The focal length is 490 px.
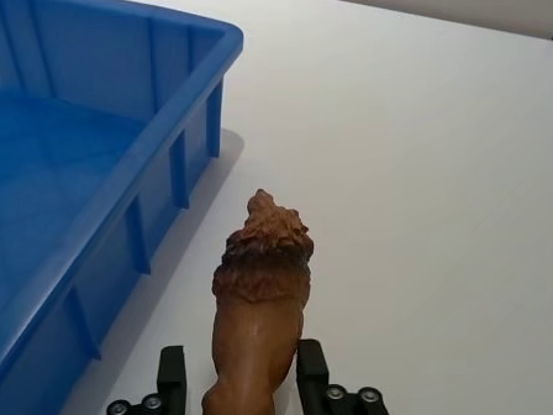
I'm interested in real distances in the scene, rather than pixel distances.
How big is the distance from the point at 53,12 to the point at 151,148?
14.7cm

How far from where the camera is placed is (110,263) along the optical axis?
181 mm

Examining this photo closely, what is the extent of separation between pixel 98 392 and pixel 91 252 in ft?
0.22

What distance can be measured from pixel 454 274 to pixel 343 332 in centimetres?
7.1

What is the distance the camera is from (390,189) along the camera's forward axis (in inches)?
11.44

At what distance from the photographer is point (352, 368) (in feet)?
0.67

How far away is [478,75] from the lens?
399mm

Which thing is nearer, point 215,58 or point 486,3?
point 215,58

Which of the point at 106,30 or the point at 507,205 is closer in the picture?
the point at 106,30

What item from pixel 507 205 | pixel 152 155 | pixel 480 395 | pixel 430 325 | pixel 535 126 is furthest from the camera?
pixel 535 126

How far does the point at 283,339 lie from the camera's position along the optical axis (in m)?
0.16

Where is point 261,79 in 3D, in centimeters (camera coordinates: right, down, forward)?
(-1.2, -9.3, 36.2)

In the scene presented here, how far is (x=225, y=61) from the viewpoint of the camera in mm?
235

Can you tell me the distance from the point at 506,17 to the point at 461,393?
0.38m

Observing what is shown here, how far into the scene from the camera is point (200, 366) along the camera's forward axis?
19.6 centimetres

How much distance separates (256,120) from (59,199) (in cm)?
13.8

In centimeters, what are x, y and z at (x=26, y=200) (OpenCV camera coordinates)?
(-13.1, -0.4, 24.3)

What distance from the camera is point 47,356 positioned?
0.15m

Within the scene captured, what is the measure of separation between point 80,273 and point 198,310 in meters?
0.08

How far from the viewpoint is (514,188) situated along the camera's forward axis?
0.30m

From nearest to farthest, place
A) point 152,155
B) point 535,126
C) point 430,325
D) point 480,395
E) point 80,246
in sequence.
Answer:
point 80,246
point 152,155
point 480,395
point 430,325
point 535,126

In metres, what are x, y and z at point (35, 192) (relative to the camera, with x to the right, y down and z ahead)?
(-0.129, -0.008, 0.248)

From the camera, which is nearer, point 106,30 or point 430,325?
point 430,325
